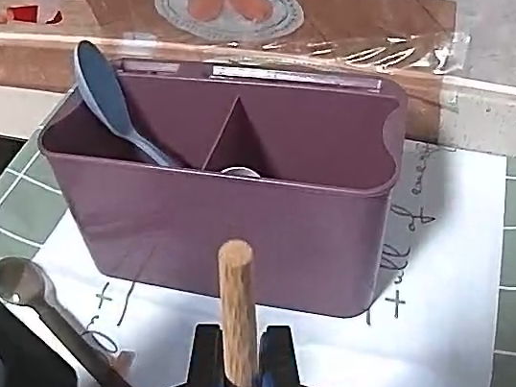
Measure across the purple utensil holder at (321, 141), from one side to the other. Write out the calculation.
Actual size ≈ 13.5 cm
Opposite edges: (197, 292), (234, 67)
Apparent size = √((234 − 197)² + (292 − 67)²) = 228 px
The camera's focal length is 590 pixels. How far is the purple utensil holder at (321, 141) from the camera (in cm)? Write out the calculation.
Depth = focal length × actual size ÷ apparent size = 590 × 13.5 ÷ 228 = 34.9 cm
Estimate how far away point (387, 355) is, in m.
0.31
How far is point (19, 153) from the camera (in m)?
0.45
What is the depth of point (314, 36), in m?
0.42
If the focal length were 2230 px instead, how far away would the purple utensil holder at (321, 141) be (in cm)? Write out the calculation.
Depth = focal length × actual size ÷ apparent size = 2230 × 13.5 ÷ 228 = 132.0 cm
